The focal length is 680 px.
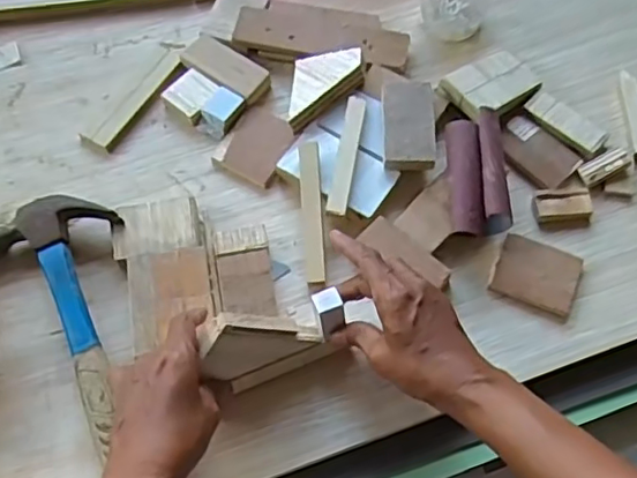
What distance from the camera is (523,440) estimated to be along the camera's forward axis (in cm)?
38.4

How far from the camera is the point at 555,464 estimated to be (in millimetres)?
371

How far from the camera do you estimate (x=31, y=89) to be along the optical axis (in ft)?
2.012

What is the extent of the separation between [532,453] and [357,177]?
0.857 feet

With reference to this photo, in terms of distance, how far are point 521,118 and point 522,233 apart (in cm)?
10.6

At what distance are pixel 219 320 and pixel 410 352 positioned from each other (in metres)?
0.126

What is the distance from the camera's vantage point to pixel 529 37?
2.071 ft

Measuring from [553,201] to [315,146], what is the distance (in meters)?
0.199

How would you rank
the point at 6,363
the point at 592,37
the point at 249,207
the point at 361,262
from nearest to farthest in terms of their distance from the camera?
1. the point at 361,262
2. the point at 6,363
3. the point at 249,207
4. the point at 592,37

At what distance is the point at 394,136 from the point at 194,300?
20.9cm

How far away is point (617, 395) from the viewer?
21.20 inches

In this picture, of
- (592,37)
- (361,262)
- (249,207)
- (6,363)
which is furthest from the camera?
(592,37)

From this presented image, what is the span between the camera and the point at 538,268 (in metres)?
0.528

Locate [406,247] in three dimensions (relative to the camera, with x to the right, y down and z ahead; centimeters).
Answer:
(7.0, 0.7, 53.4)

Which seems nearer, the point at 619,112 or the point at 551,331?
the point at 551,331

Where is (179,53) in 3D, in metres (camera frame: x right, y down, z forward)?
(-0.128, -0.170, 0.621)

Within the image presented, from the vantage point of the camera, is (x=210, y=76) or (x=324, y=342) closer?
(x=324, y=342)

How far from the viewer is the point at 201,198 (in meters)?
0.570

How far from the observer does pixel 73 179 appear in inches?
22.71

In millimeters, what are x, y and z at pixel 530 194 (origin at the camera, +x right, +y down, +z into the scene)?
(176, -37, 560)

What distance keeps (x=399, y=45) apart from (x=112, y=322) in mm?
347

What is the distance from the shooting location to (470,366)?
42.6 cm

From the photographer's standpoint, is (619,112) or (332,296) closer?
(332,296)
